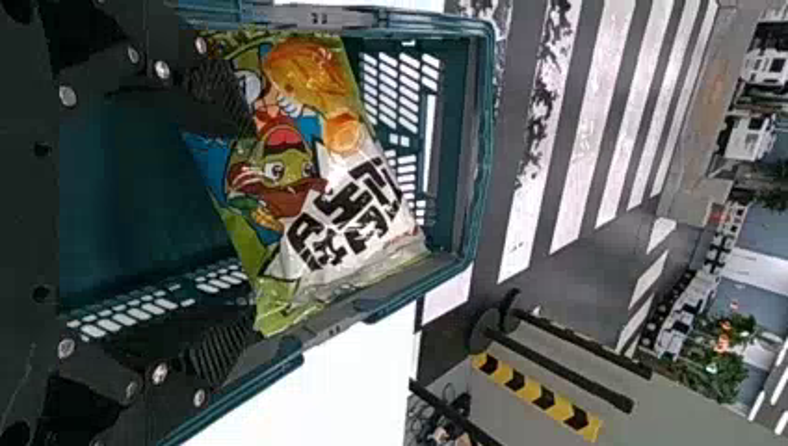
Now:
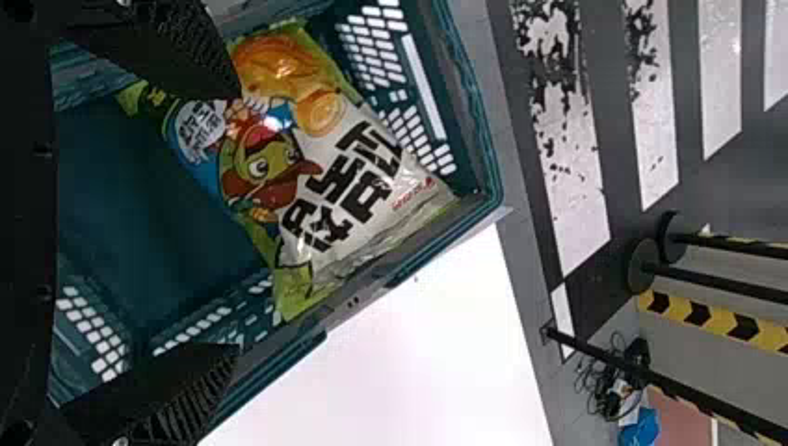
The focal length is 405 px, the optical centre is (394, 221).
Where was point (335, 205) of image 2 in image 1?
[340, 230]
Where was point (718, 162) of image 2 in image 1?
[557, 259]
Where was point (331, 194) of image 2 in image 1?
[338, 218]
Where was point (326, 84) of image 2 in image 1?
[351, 109]
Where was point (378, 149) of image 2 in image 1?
[384, 188]
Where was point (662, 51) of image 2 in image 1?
[545, 156]
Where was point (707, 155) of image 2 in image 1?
[552, 250]
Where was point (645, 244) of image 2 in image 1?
[491, 312]
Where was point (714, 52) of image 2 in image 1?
[577, 171]
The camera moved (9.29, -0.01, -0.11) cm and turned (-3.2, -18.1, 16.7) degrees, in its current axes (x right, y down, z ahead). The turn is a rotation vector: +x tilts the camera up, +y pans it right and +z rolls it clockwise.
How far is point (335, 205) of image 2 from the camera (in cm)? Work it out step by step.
In image 1: (340, 230)
Lens distortion: small
Without the rotation = (340, 230) rotated by (3.2, 18.1, -16.7) degrees = (469, 204)
Parallax in x = 469 - 335 = 134 px
Pixels from centre = 469 - 394 = 75 px
Depth = (focal length * move right - pixels from centre * move ahead) / parallax = (405 * 9.29 - 75 * (-0.11)) / 134 = (3762.45 - (-8.25)) / 134 = 3770.7 / 134 = 28.1 cm
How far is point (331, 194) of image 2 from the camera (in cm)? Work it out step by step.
In image 1: (338, 218)
Lens distortion: small
Without the rotation = (338, 218) rotated by (3.2, 18.1, -16.7) degrees = (463, 193)
Parallax in x = 463 - 331 = 132 px
Pixels from centre = 463 - 394 = 69 px
Depth = (focal length * move right - pixels from centre * move ahead) / parallax = (405 * 9.29 - 69 * (-0.11)) / 132 = (3762.45 - (-7.59)) / 132 = 3770.04 / 132 = 28.6 cm
